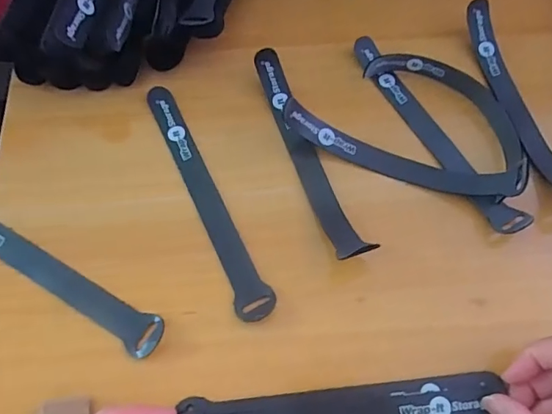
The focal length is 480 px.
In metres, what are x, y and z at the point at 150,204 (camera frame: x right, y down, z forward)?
(-0.096, -0.002, 0.371)

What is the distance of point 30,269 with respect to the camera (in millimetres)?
336

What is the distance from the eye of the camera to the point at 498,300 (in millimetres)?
314

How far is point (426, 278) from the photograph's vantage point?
1.051ft

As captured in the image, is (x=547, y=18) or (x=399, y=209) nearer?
(x=399, y=209)

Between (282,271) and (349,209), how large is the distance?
0.066m

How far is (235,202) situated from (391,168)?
121 mm

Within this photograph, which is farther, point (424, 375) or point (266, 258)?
point (266, 258)

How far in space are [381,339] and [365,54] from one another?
0.240m

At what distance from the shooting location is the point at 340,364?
11.62 inches

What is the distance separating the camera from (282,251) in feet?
1.086

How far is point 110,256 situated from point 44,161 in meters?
0.108

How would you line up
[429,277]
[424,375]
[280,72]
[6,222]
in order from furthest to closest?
1. [280,72]
2. [6,222]
3. [429,277]
4. [424,375]

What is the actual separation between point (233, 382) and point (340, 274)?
3.81 inches

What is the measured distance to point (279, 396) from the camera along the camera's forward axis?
0.293m

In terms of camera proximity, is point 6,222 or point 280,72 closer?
point 6,222

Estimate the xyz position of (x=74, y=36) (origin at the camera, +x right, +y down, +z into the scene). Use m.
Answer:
(-0.148, -0.126, 0.358)

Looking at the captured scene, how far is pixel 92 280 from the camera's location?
0.331 metres

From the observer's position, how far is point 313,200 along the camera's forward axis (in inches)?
13.68

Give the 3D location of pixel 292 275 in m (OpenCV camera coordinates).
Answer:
(0.011, 0.046, 0.321)

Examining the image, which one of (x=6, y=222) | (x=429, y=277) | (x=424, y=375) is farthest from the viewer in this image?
(x=6, y=222)

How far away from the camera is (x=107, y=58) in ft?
1.232

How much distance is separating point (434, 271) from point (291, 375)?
0.390ft
